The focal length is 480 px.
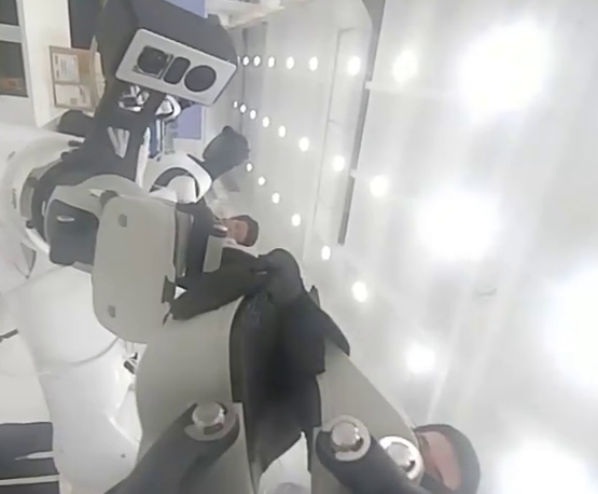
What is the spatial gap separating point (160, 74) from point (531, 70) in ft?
17.167

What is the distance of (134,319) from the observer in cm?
21.2

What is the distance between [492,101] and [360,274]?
7.994ft

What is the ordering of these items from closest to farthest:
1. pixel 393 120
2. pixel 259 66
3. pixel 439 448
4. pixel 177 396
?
1. pixel 177 396
2. pixel 439 448
3. pixel 393 120
4. pixel 259 66

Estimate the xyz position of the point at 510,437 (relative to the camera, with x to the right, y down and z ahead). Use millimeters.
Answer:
(2023, 1864, 4430)

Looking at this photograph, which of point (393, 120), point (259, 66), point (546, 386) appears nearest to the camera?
point (546, 386)

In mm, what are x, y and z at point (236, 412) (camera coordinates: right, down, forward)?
(-12, 33, 89)

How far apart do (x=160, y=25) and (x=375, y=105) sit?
6.359 metres

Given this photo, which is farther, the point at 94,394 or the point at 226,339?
the point at 94,394

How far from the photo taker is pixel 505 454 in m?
4.436

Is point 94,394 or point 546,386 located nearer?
point 94,394

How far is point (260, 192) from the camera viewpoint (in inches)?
309.11

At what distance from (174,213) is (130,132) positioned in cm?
12.4

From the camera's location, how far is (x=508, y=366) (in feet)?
14.926

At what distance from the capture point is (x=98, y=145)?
0.299 metres

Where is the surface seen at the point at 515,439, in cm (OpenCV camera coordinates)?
(206.0, 187.1, 439.7)

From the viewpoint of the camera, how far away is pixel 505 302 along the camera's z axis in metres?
4.657

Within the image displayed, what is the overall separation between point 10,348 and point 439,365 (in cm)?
409.4

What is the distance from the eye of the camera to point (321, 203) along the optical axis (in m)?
7.073

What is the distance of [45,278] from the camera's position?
14.33 inches

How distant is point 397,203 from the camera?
5.886 metres

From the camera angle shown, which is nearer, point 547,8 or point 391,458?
point 391,458

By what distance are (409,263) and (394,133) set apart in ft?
5.224
